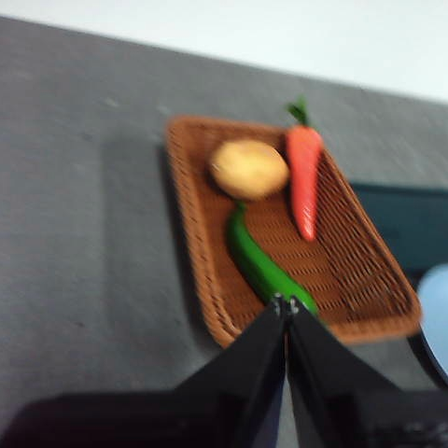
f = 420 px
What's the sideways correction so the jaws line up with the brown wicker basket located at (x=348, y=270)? Right 61 mm
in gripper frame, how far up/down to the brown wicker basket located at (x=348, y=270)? Down 120 mm
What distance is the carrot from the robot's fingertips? 383 mm
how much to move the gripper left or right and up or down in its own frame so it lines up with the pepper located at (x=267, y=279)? Left 17 mm and down 101 mm
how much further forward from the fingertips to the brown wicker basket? 277 mm
